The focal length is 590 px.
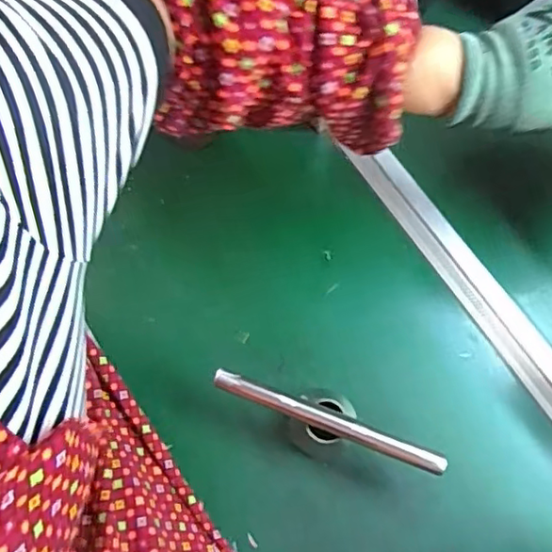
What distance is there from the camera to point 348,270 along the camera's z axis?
2.001ft

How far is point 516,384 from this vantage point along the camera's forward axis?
57.9cm

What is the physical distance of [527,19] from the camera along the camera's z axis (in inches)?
15.41

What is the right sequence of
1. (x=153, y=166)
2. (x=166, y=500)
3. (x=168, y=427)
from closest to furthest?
(x=166, y=500)
(x=168, y=427)
(x=153, y=166)

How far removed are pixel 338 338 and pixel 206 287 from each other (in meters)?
0.14

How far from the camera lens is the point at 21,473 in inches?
10.89

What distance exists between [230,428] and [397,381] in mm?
165

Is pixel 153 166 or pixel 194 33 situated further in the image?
pixel 153 166

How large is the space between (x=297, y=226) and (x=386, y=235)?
9.3 centimetres

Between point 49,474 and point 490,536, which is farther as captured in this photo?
point 490,536

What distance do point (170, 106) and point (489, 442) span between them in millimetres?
416

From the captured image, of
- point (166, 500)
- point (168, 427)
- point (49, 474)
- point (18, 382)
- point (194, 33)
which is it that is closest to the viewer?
point (18, 382)

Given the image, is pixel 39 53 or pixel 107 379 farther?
pixel 107 379

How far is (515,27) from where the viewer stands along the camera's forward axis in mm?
392

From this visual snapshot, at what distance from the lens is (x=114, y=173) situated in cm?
32.6

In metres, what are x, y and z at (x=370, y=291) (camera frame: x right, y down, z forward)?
(0.095, 0.015, 0.603)

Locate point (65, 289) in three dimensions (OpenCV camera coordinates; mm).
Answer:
(-107, 7, 298)

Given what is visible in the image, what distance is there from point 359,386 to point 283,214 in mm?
194

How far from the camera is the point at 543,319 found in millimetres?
603

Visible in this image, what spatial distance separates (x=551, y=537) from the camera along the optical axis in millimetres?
539

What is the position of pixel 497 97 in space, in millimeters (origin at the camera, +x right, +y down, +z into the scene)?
(146, -118, 393)

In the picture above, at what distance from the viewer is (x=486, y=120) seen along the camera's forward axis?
1.331 ft

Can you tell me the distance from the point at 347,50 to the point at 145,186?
12.53 inches
